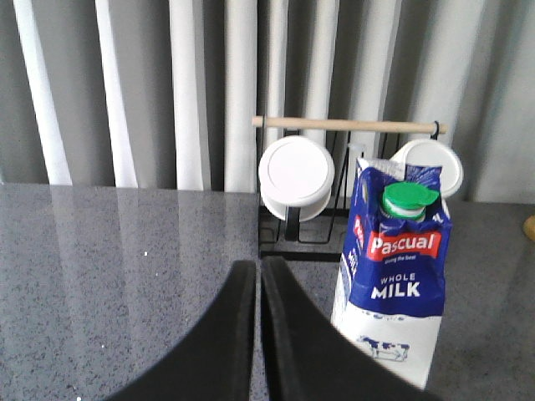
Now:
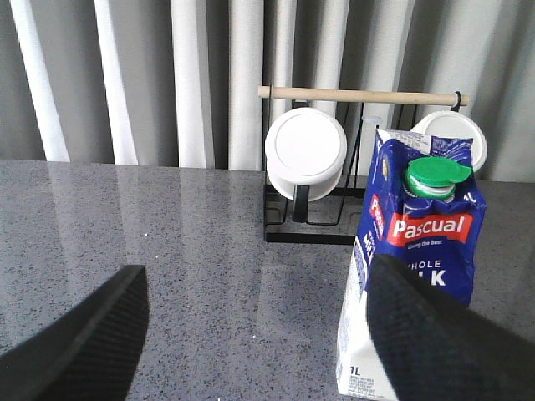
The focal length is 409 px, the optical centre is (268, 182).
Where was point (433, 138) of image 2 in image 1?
[407, 165]
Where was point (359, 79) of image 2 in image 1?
[346, 108]
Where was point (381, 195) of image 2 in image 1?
[362, 216]
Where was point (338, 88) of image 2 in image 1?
[327, 116]
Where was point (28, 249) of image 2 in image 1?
[34, 267]
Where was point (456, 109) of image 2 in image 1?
[435, 137]
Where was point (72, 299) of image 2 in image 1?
[77, 314]
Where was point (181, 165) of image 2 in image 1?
[179, 188]
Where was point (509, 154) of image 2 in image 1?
[489, 177]
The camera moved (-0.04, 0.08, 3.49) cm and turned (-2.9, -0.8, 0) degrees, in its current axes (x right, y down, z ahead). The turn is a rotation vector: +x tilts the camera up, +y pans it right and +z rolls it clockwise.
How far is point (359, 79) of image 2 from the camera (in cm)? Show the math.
Same point in image 1: (346, 108)
Lens distortion: small
With the camera's turn undone = (346, 108) rotated by (2.9, 0.8, 0) degrees = (353, 86)
Parallax in y = 86 - 79 = 7 px, too small to triangulate
Estimated depth ≈ 61.5 cm
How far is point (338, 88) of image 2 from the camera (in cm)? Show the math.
Same point in image 1: (327, 116)
Lens distortion: small
With the camera's turn undone = (327, 116) rotated by (2.9, 0.8, 0) degrees = (333, 94)
Parallax in y = 94 - 88 = 6 px, too small to triangulate
Estimated depth ≈ 61.4 cm
